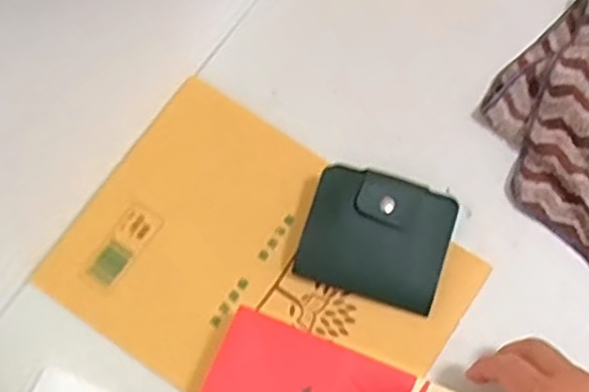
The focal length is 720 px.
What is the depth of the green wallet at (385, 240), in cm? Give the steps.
Edges: (306, 216), (445, 259)
True size ≈ 9.7 cm
Size in the image = √((445 − 306)² + (259 − 216)²) = 145 px
Distance = focal length × true size / size in the image = 720 × 9.7 / 145 = 48.2 cm
